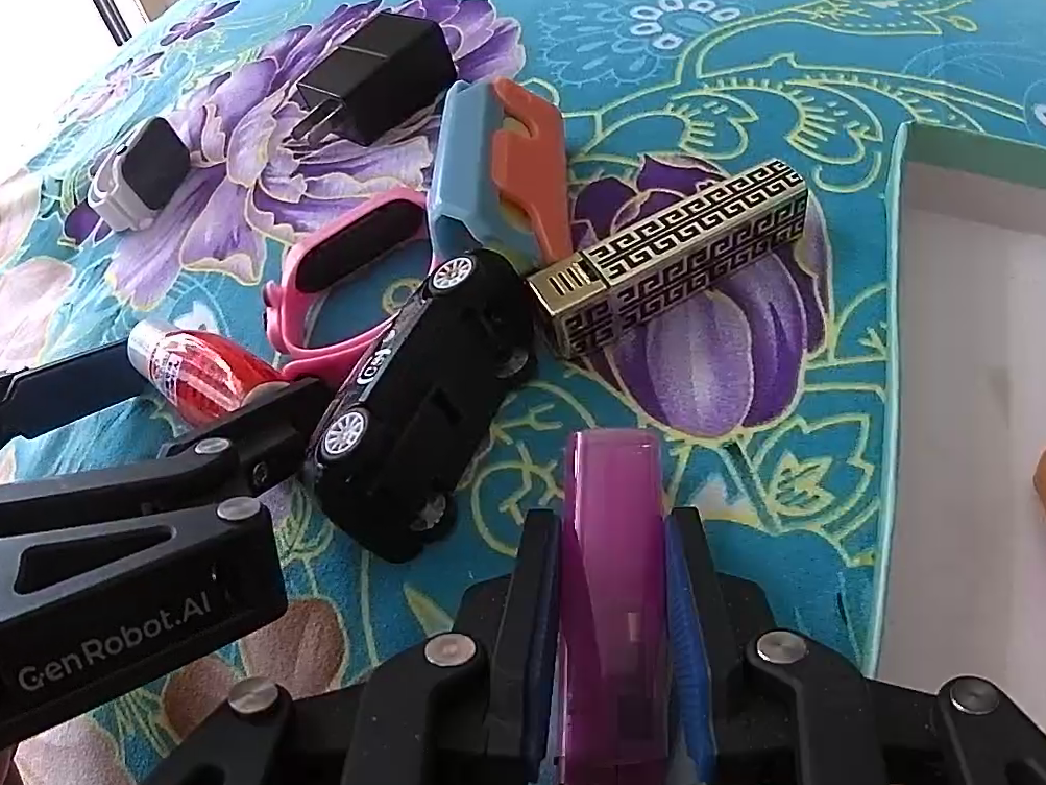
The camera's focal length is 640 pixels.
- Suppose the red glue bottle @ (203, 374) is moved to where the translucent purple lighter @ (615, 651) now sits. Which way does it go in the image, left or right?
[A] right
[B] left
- [A] right
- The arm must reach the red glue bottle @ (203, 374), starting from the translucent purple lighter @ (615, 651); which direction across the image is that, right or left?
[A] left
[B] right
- [A] left
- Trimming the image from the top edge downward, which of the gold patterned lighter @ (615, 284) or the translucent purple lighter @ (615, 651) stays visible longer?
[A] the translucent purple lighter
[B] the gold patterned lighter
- [A] the translucent purple lighter
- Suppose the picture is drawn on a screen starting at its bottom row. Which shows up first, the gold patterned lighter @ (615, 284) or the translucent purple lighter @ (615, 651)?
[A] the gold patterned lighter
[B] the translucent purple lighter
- [B] the translucent purple lighter
